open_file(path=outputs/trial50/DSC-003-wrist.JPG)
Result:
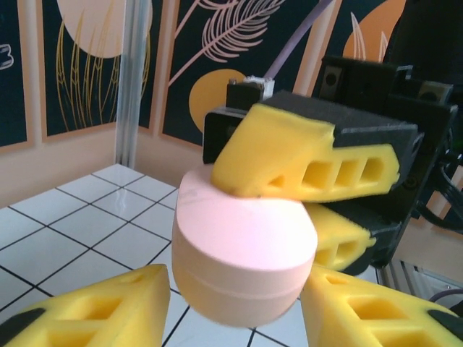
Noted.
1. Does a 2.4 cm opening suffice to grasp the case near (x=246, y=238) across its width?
no
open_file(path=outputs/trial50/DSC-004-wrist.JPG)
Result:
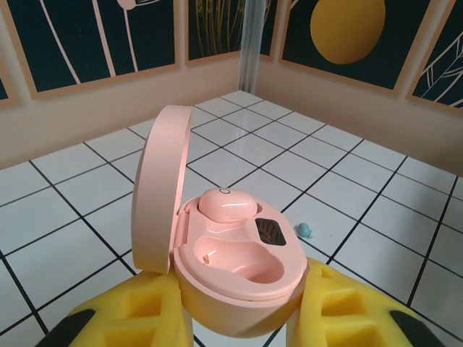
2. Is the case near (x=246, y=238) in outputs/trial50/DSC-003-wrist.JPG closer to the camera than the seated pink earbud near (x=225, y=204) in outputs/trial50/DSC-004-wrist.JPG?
yes
